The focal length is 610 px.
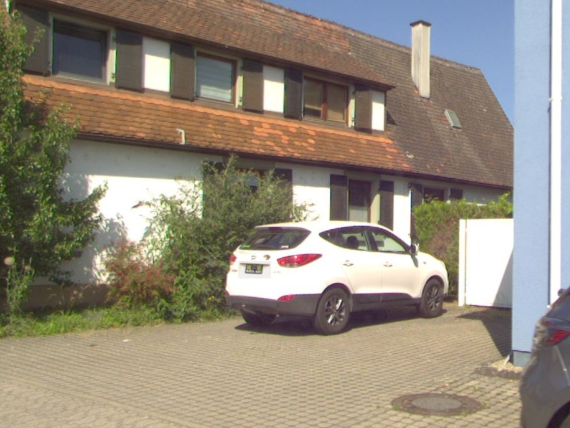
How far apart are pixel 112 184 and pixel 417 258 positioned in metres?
5.75

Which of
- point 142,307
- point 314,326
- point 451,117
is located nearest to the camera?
point 314,326

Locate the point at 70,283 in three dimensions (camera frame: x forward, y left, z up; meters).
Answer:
(11.11, 3.52, -1.13)

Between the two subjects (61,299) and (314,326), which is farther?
(61,299)

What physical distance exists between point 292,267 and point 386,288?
1.93 metres

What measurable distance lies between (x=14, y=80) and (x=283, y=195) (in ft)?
16.0

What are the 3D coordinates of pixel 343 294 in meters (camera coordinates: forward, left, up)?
(9.17, -0.89, -1.17)

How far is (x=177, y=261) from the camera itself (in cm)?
1141

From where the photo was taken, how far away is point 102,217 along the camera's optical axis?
36.8 feet

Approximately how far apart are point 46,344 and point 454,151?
12.9 metres

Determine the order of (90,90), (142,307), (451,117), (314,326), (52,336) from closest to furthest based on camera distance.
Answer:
(52,336) < (314,326) < (142,307) < (90,90) < (451,117)

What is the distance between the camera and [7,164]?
949cm

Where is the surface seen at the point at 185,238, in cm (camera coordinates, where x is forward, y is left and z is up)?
(1152, 172, -43)

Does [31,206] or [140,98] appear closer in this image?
[31,206]

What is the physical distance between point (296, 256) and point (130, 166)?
4768mm

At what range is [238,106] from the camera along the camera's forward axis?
1432 cm

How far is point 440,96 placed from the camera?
19777 millimetres

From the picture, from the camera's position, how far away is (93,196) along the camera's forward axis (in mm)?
11470

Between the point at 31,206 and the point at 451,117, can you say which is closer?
the point at 31,206

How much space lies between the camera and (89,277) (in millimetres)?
11782

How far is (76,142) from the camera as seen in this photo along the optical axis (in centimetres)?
1169

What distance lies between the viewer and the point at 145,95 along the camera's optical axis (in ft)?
42.9

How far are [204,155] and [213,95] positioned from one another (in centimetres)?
181
